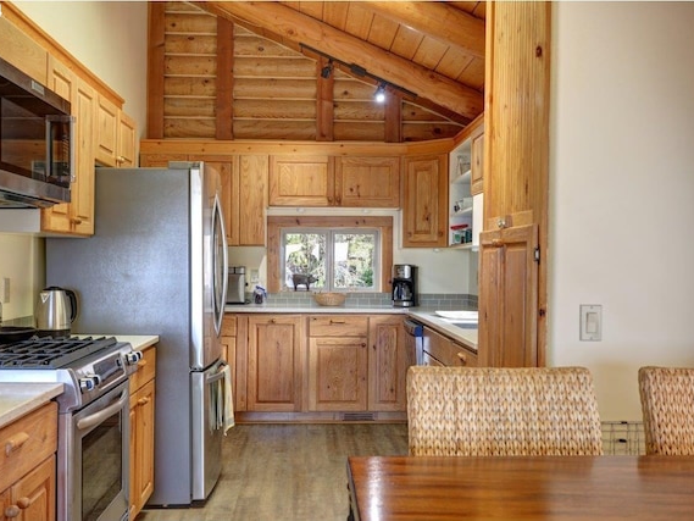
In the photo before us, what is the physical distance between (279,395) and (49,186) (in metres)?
2.62

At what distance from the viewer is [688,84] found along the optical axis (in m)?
1.79

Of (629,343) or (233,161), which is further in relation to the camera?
(233,161)

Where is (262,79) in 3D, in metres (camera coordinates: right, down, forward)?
(-0.74, -1.58, 4.86)

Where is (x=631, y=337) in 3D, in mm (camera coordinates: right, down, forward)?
(902, 244, 1783)

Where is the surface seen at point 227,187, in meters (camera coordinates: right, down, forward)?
(-0.97, -0.59, 4.48)

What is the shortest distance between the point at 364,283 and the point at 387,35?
205cm

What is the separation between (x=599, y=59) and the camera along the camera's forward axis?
1.77 metres

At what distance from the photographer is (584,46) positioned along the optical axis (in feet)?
5.78

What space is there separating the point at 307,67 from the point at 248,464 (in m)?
3.30

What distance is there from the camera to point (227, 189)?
447cm

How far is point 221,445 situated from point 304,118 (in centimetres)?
290

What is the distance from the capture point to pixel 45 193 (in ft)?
6.71

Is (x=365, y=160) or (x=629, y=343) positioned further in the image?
(x=365, y=160)

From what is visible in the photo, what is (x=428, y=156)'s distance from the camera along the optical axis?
14.8 ft

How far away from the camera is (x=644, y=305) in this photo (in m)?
1.78

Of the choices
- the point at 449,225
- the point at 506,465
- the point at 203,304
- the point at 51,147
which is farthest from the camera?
the point at 449,225

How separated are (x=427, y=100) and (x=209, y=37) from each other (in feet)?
6.47

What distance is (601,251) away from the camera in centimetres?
177

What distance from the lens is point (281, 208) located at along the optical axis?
4762 millimetres

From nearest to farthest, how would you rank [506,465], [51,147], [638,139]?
[506,465] < [638,139] < [51,147]

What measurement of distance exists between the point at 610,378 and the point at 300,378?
9.18 feet

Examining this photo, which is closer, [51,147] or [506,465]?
[506,465]
